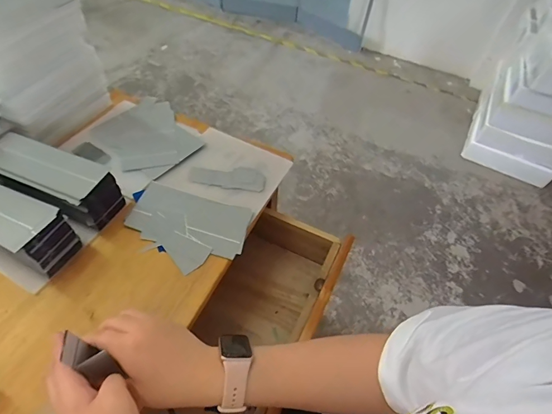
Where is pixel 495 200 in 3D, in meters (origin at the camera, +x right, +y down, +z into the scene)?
(0.981, -0.031, 1.604)

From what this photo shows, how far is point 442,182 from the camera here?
5.399 ft

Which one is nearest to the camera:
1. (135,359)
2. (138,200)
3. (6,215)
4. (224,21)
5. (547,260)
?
(135,359)

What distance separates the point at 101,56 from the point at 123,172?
215.7 centimetres

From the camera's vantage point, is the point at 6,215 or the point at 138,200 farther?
the point at 138,200

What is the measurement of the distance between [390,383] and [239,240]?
0.809ft

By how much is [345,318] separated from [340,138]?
93.9 centimetres

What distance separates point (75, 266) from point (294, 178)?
1241 millimetres

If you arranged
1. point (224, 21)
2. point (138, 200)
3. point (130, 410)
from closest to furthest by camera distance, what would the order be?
1. point (130, 410)
2. point (138, 200)
3. point (224, 21)

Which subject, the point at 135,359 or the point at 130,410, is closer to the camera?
the point at 130,410

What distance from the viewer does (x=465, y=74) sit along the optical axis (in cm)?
194.3

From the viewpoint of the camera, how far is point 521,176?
5.292 ft

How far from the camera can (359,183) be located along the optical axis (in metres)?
1.628

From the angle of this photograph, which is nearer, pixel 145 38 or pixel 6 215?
pixel 6 215

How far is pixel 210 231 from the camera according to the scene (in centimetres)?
49.4

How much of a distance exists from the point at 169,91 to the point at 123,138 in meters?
1.546

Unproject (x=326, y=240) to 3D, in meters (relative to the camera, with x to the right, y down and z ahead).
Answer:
(0.085, 0.055, 0.604)

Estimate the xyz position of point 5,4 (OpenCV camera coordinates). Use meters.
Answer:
(-0.325, -0.244, 0.446)

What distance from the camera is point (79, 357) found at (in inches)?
13.17

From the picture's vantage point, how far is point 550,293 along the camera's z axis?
1327 millimetres

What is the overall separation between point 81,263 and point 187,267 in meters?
0.132

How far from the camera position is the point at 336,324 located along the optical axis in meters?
1.251

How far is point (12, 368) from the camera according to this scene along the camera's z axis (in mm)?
378
